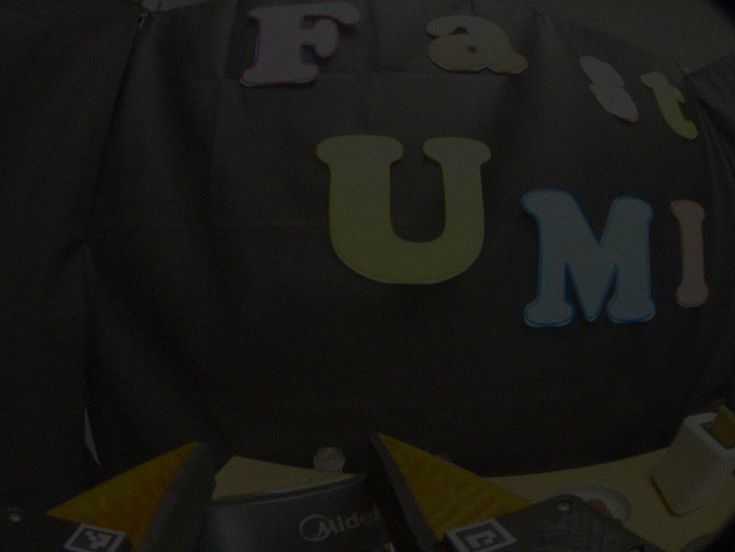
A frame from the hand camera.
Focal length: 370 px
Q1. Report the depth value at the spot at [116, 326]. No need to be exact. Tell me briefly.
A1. Somewhere near 66 centimetres.

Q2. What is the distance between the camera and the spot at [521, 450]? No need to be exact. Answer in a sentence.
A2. It's roughly 70 centimetres from the lens.

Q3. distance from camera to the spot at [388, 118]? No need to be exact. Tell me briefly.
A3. Estimated at 72 centimetres.

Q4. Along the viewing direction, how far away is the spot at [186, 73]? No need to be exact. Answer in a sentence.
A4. The spot at [186, 73] sits about 72 centimetres away.

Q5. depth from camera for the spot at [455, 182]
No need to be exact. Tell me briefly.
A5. Around 70 centimetres.

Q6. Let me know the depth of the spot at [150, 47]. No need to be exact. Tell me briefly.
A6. Roughly 71 centimetres.

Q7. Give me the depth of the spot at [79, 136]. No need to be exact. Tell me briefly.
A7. 60 centimetres, roughly.

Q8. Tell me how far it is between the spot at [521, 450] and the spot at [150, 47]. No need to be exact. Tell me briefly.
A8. Estimated: 154 centimetres.

